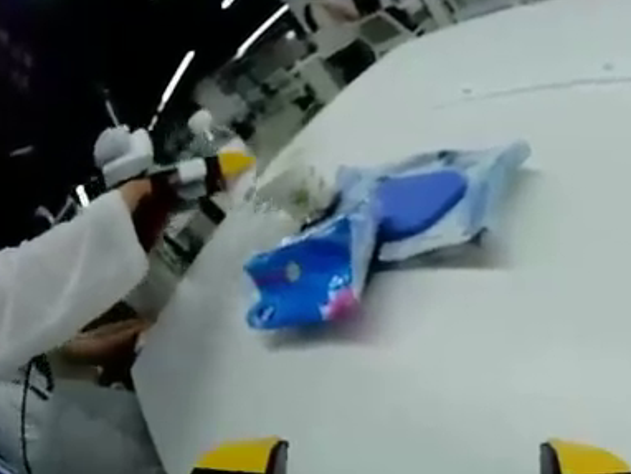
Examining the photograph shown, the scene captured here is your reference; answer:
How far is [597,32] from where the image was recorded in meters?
0.336

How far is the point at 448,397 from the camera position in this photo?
0.539ft

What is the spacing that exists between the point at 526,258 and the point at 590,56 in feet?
1.126

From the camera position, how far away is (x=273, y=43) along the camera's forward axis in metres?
4.300

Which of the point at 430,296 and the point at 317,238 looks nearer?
the point at 430,296

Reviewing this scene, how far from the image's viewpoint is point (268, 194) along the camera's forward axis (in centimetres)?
38.9

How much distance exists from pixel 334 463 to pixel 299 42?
4877 millimetres

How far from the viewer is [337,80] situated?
145.65 inches

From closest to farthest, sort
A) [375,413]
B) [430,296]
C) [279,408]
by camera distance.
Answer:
1. [375,413]
2. [430,296]
3. [279,408]

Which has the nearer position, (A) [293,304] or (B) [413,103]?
(A) [293,304]

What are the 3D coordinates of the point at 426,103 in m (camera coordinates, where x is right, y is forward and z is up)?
(0.156, 0.481, 0.206)

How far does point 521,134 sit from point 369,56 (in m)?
3.060

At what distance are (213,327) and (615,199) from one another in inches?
17.59

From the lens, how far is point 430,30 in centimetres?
253.7

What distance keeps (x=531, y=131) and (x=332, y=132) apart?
1.437ft

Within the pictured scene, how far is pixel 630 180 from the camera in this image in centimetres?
16.4

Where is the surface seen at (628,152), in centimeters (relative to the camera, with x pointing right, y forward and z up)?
(22.4, 17.8, 7.4)

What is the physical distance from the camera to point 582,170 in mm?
200

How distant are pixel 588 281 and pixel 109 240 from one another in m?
0.398

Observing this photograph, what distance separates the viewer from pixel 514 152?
226 mm

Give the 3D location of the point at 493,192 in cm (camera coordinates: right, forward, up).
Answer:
(11.5, 20.9, 3.2)

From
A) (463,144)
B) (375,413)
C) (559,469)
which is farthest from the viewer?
(463,144)

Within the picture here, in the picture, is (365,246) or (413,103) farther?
(413,103)
